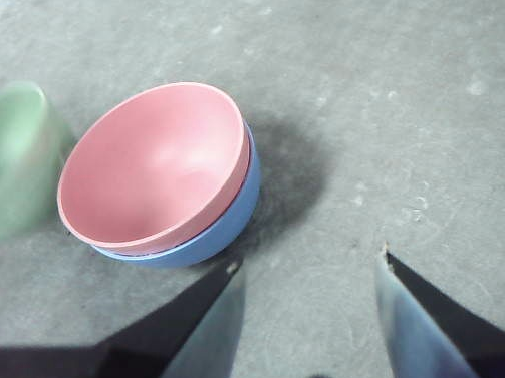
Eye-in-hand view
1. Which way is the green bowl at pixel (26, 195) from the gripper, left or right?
left
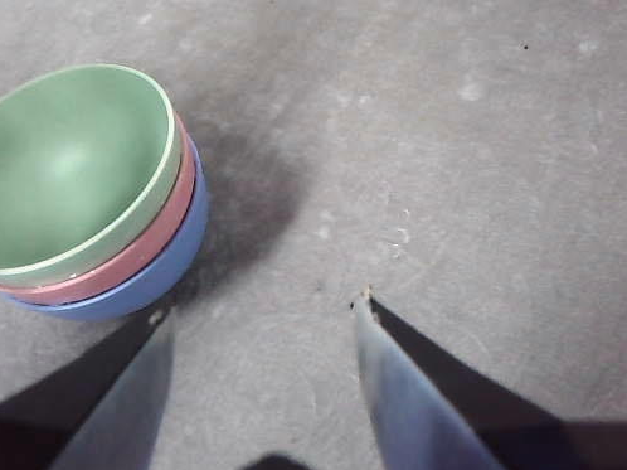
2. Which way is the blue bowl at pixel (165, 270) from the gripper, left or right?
left
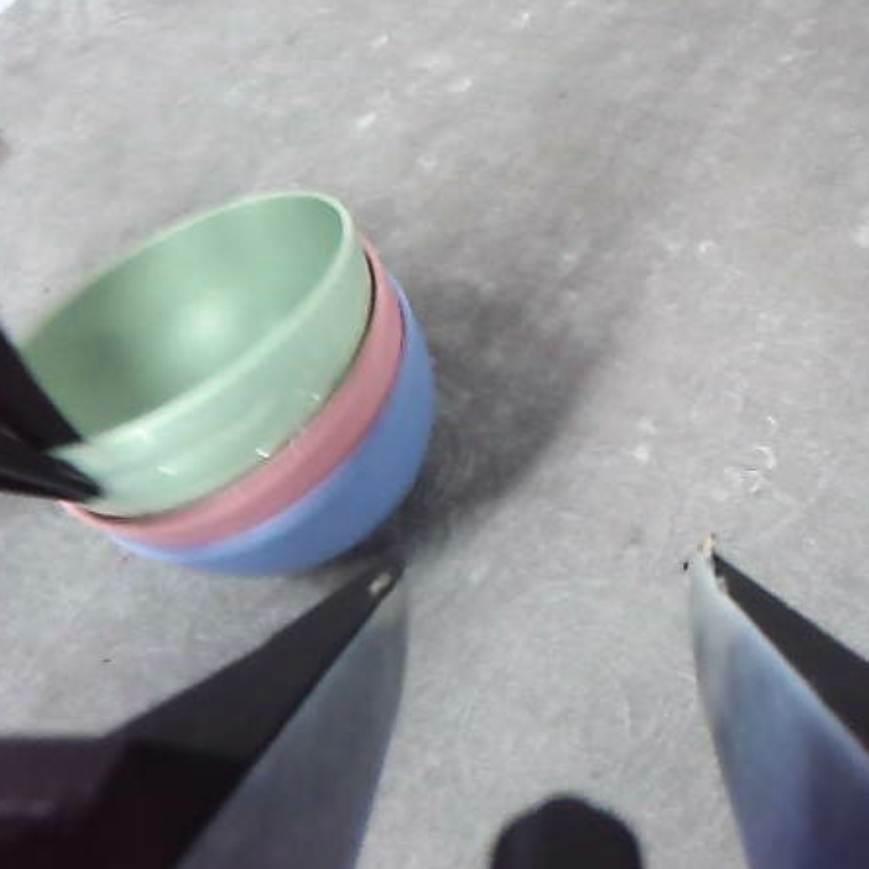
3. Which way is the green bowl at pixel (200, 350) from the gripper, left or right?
left
